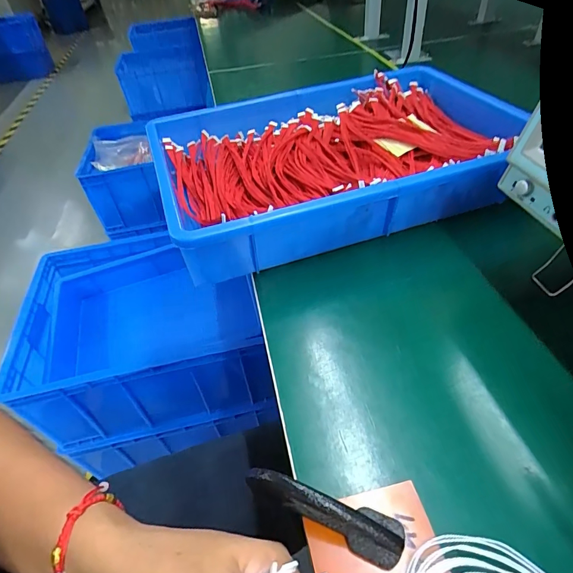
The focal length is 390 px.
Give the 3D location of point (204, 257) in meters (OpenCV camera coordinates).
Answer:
(-0.074, -0.027, 0.354)

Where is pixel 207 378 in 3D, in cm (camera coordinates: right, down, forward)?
(-15.4, 17.9, 75.6)

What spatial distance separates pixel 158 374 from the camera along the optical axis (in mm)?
710

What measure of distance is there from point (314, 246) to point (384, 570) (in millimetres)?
271

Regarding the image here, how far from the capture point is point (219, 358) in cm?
71.1

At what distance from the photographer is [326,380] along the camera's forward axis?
310 mm

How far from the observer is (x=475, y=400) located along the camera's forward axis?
0.958ft

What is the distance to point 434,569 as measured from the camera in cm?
21.2

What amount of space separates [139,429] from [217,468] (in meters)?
0.440

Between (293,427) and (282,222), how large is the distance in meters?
0.173

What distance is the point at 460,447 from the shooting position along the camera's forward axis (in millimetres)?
267

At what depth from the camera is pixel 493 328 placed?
13.24 inches

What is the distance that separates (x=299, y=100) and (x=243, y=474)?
0.492 m

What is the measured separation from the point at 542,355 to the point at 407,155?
263 millimetres

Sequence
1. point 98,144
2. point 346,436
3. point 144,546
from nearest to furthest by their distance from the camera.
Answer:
point 144,546 < point 346,436 < point 98,144

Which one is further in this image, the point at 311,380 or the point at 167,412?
the point at 167,412

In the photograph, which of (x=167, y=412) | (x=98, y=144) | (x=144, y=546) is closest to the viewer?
(x=144, y=546)

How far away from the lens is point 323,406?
0.295 m

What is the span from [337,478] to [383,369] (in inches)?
3.76

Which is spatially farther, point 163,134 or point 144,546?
point 163,134

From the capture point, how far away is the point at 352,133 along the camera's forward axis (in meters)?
0.512

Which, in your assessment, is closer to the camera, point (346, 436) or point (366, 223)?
point (346, 436)

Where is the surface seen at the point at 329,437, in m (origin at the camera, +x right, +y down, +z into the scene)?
(0.031, 0.109, 0.280)
